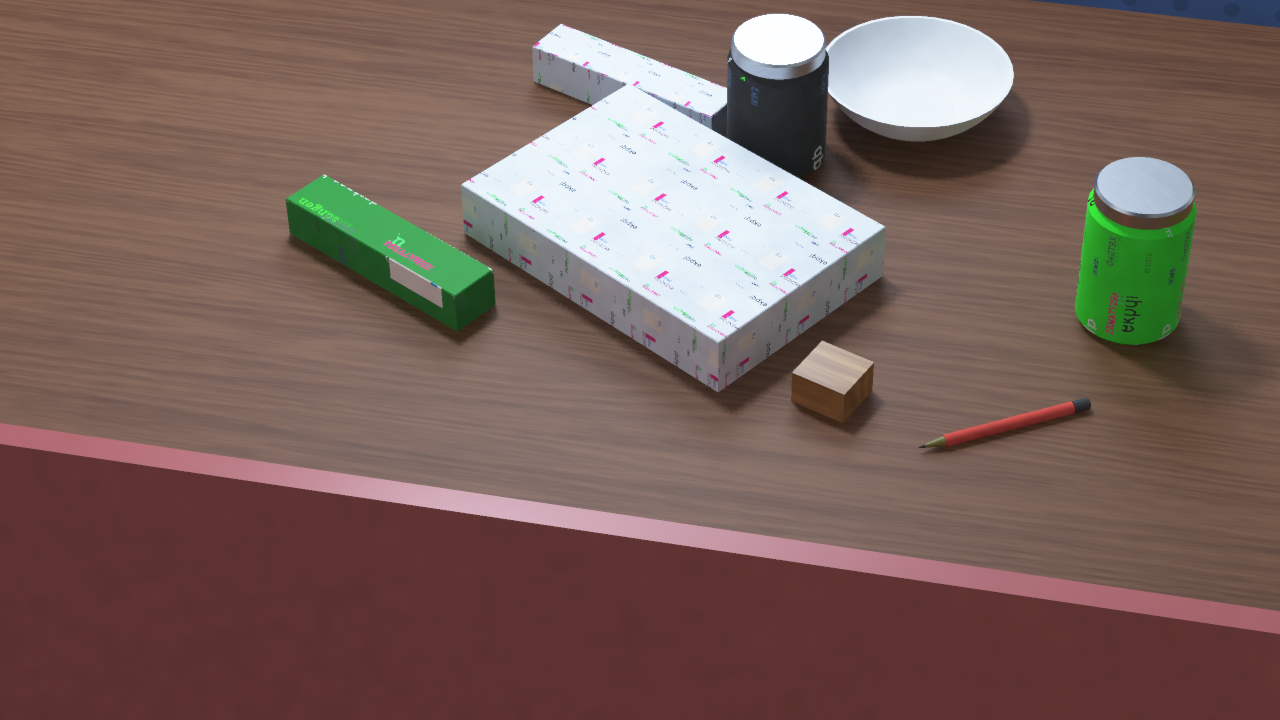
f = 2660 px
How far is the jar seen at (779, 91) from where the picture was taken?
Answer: 2.16 meters.
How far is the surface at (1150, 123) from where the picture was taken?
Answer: 2.28 meters.
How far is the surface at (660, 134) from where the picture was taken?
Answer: 2.19 meters.
